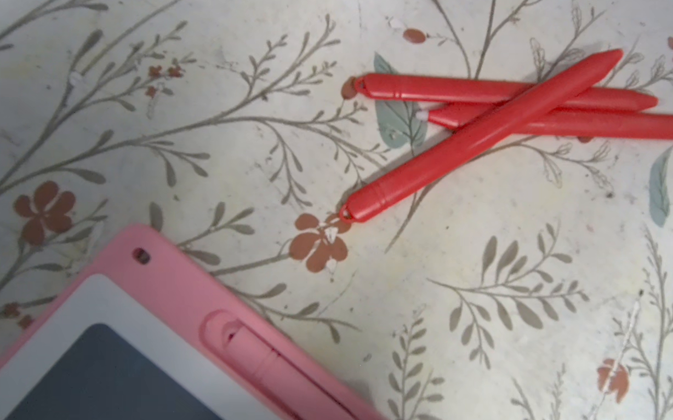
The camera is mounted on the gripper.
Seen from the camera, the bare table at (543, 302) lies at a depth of 11.1 cm.
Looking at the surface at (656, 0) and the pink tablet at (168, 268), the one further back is the surface at (656, 0).
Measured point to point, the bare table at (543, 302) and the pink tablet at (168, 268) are 11.3 cm apart.
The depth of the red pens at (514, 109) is 11.7 cm.
